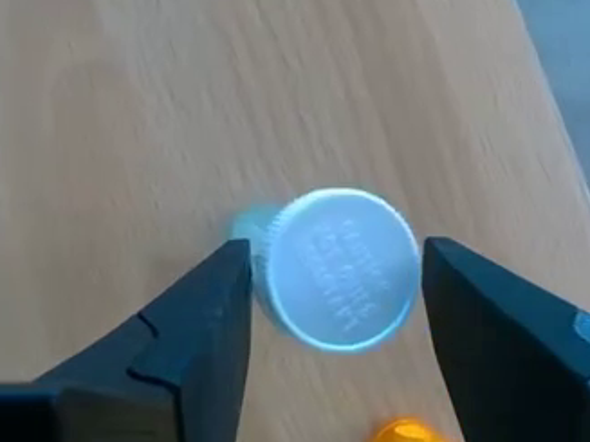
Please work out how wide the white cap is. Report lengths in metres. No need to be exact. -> about 0.03 m
